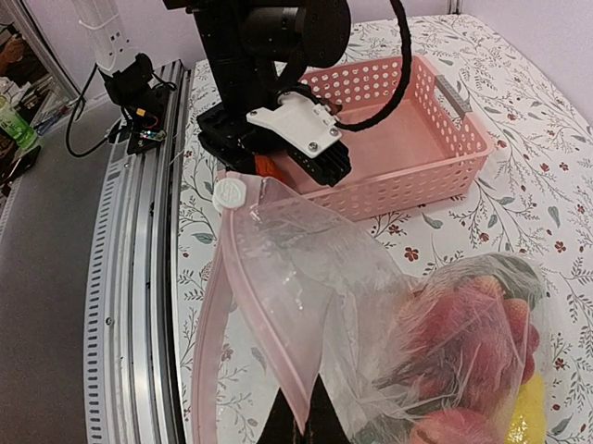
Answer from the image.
**Please tell me the depth of the spot at pixel 112,94 as seen from the camera. I need it in mm. No need to be exact. Format: JSON**
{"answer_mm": 448}

**Please tell me the depth of the spot at pixel 249,32 as seen from the camera. I need it in mm. No need to be exact. Format: JSON**
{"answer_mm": 191}

**Please tell me the depth of the spot at pixel 560,300 as seen from the camera. I need it in mm. No need to be exact. Format: JSON**
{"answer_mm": 264}

**Please tell me the depth of the spot at pixel 541,254 as seen from the camera. I need it in mm. No need to be exact. Format: JSON**
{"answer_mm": 296}

